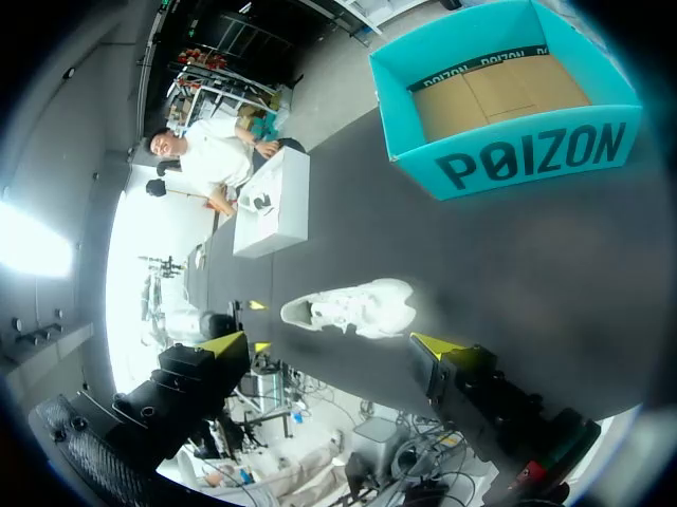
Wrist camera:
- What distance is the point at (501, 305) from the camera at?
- 25.7 cm from the camera.
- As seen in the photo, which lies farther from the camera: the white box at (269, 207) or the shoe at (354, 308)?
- I think the white box.
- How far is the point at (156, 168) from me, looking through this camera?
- I'd say 368.9 cm.
